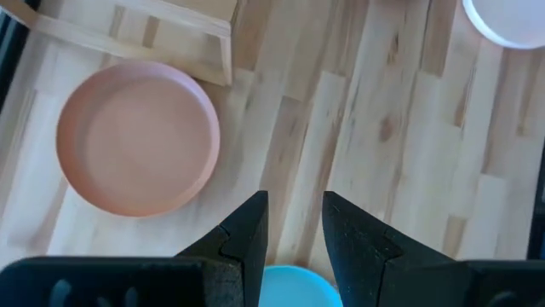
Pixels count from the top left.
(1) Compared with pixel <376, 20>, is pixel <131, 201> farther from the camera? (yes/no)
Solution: no
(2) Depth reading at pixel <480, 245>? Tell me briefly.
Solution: Estimated at 39.1 cm.
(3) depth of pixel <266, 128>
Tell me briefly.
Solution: I'd say 36.3 cm.
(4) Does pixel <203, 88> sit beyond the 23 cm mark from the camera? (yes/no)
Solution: yes
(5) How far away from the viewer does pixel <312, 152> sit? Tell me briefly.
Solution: About 36.9 cm from the camera.
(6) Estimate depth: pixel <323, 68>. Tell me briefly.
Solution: 37.9 cm, roughly.
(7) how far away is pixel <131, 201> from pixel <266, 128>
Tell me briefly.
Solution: Straight line: 19.0 cm.
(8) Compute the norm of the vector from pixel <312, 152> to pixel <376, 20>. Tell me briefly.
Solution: Around 21.5 cm, point to point.
